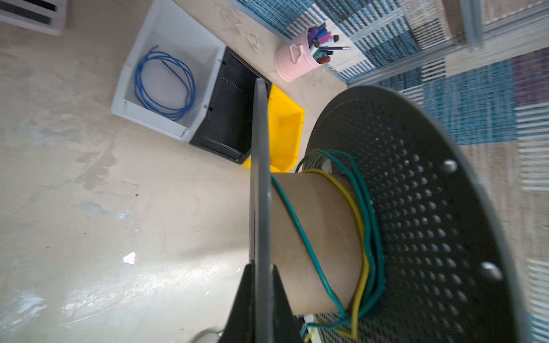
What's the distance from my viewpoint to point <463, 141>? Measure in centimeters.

Roughly 58.0 centimeters

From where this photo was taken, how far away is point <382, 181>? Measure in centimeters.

Roughly 9.6 centimeters

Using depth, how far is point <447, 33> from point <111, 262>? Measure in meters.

Roughly 0.997 meters

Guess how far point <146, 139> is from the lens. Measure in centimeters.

Roughly 34.1 centimeters

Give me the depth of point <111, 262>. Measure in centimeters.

Roughly 30.5 centimeters

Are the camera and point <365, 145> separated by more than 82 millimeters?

Yes

